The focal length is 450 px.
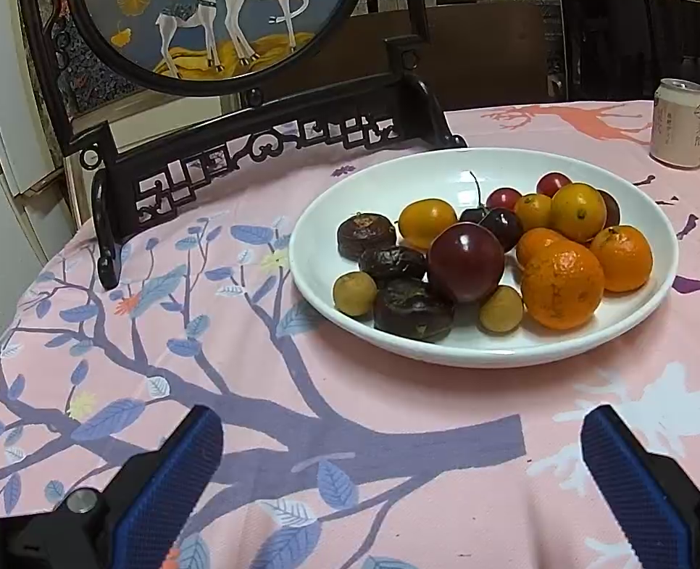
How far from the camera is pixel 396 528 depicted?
160mm

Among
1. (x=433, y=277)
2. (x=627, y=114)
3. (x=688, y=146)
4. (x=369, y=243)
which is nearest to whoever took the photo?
(x=433, y=277)

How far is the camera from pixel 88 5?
0.296 meters

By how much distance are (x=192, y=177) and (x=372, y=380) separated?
12.46 inches

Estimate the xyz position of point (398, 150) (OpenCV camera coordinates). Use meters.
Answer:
(0.054, -0.153, 0.492)

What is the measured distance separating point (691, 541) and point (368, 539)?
13.3 cm

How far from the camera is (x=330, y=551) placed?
0.156m

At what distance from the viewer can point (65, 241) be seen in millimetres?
1273

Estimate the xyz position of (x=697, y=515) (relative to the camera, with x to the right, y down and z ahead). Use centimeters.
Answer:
(6.2, 4.4, 5.5)

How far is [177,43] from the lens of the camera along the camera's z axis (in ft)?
1.161

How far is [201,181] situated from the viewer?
43.9 cm

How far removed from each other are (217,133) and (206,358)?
0.250 m

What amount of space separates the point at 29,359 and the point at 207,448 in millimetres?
306

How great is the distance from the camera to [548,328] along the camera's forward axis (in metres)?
0.221

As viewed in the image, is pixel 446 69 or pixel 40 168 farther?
pixel 40 168

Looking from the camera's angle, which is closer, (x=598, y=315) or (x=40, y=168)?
(x=598, y=315)

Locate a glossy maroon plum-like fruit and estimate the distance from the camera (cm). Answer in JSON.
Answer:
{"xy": [466, 262], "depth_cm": 20.9}

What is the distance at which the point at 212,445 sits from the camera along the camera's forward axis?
109 mm
